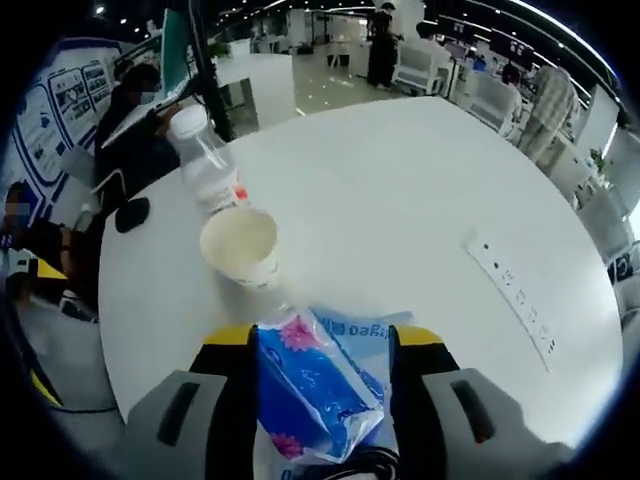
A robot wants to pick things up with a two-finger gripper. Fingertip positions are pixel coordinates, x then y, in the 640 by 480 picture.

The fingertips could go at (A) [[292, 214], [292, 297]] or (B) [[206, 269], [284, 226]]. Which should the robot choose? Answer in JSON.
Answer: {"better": "B", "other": "slips"}

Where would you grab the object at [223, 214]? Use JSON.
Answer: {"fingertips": [[210, 277], [285, 229]]}

